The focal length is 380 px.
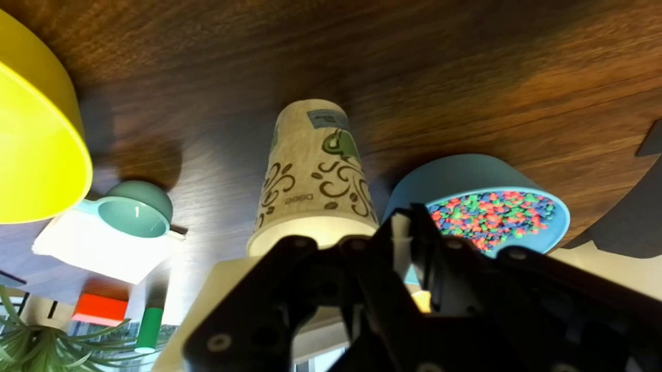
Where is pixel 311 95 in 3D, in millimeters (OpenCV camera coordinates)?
(-17, -69, 283)

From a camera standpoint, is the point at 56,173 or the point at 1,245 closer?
the point at 56,173

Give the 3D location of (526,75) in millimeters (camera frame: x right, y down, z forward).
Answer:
(142, -83, 281)

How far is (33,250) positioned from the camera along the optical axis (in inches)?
16.32

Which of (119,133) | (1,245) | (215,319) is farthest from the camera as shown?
(1,245)

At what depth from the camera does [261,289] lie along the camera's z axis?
101mm

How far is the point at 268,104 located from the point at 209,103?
0.04m

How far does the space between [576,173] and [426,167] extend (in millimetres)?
166

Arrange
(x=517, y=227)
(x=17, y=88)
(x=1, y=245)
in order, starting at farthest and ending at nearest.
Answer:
1. (x=1, y=245)
2. (x=517, y=227)
3. (x=17, y=88)

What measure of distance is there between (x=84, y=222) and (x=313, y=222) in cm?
29.5

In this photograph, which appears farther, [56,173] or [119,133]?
[119,133]

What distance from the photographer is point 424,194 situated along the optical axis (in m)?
0.31

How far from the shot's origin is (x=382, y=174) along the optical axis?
1.191 ft

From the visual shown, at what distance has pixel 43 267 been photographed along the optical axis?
46.9 centimetres

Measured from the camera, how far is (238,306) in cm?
9.5

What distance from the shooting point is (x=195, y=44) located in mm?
244

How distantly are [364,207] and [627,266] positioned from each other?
1678 mm

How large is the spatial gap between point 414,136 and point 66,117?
0.802 ft

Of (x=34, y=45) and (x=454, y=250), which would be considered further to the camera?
(x=34, y=45)

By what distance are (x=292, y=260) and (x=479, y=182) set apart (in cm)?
21.7

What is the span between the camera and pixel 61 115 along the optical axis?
202 millimetres

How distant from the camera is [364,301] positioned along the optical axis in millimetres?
103

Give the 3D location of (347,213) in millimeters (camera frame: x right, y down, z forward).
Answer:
(8, 15, 213)
